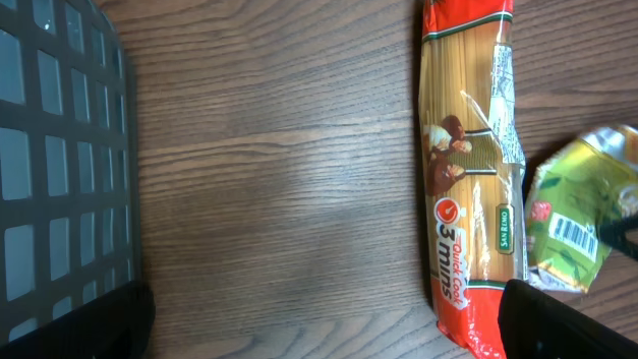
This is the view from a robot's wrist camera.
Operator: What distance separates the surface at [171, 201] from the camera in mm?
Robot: 263 millimeters
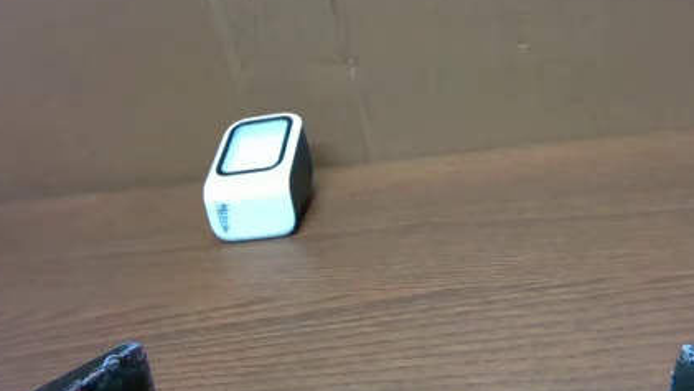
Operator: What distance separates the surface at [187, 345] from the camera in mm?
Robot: 423 millimeters
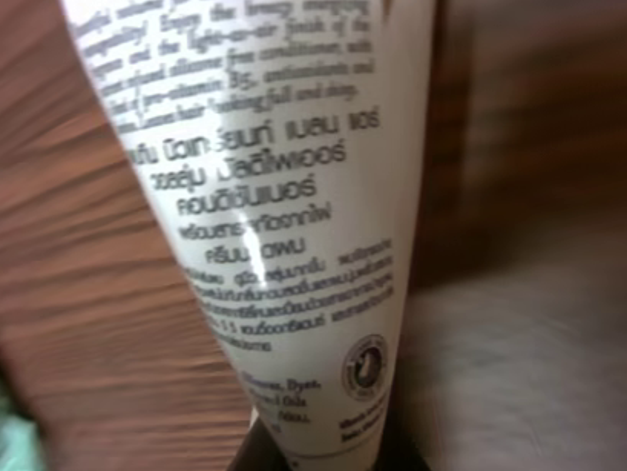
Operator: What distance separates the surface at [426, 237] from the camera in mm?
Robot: 106 millimeters
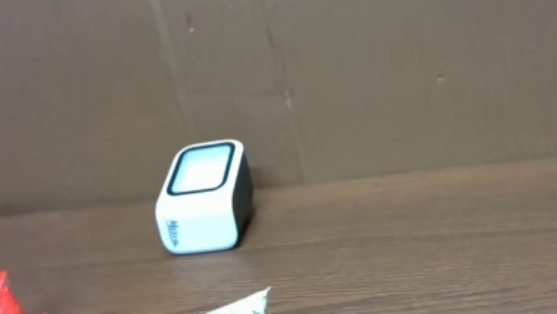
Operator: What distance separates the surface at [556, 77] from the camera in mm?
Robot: 520 millimeters
